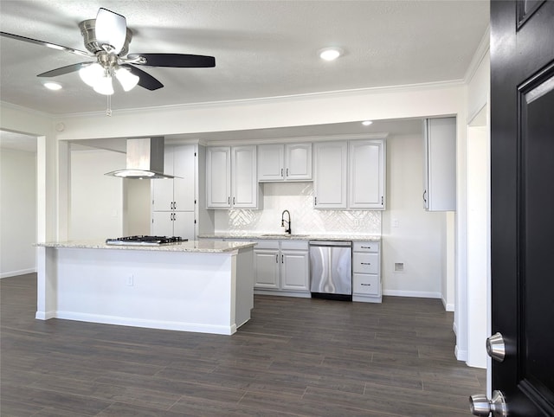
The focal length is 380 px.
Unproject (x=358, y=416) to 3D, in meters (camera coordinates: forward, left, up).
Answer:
(2.35, -0.51, -1.30)

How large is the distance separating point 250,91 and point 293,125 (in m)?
0.56

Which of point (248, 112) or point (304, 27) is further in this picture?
point (248, 112)

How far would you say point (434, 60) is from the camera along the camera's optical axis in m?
3.03

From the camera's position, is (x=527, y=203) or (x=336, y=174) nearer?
(x=527, y=203)

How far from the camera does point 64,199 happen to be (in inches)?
191

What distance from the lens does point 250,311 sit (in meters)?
4.58

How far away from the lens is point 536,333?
642 millimetres

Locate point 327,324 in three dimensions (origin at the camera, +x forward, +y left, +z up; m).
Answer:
(4.22, -0.57, -1.30)

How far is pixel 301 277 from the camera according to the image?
18.2ft

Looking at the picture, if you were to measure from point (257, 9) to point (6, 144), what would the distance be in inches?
259

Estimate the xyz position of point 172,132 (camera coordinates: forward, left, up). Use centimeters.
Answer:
(443, 123, 89)

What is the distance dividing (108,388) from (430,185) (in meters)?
3.27

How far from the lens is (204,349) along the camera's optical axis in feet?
11.5

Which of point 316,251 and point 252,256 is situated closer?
point 252,256

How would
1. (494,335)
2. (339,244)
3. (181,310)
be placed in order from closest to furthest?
(494,335) < (181,310) < (339,244)

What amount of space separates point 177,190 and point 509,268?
18.6 feet

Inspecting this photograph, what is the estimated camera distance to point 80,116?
4.75 m

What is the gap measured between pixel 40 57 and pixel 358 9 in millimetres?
2504

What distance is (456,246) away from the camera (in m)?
3.49

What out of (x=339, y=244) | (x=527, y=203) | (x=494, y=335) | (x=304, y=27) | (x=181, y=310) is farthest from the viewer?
(x=339, y=244)

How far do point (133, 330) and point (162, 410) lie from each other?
182cm

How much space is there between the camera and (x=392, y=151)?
5.64 m
